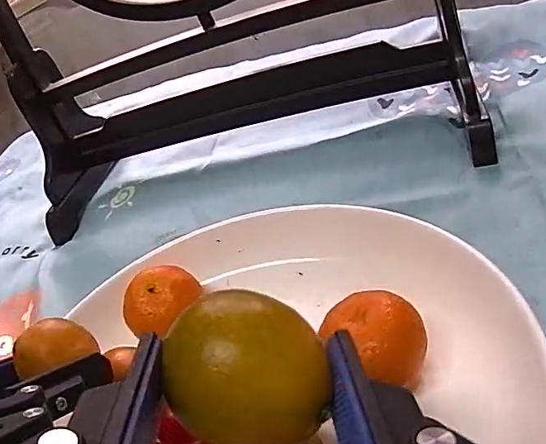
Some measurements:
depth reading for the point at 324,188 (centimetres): 33.8
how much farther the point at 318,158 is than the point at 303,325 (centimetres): 24.8
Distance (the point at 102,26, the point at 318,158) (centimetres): 85.4
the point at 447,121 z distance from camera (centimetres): 35.3
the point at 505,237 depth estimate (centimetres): 25.1
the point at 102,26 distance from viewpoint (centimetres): 101.6
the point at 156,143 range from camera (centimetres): 42.1
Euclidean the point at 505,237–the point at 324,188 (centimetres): 12.9
